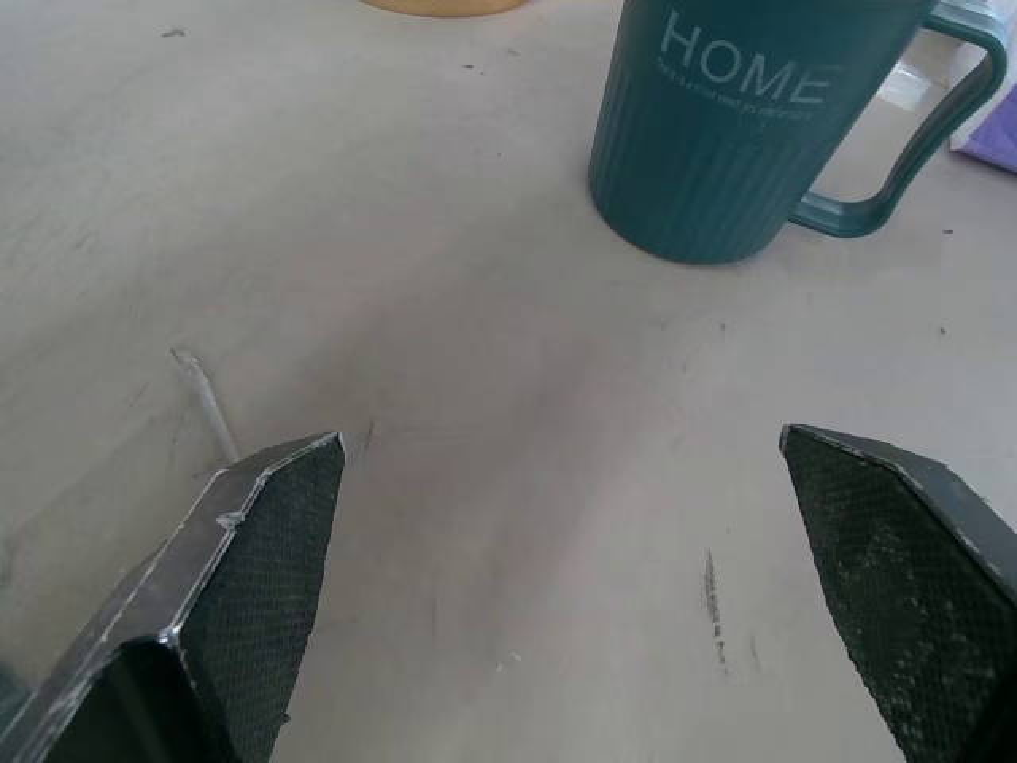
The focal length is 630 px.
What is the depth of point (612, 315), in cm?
18.7
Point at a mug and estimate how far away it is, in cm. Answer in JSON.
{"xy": [733, 96], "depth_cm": 14.8}
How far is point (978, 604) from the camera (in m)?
0.060
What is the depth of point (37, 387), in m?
0.157
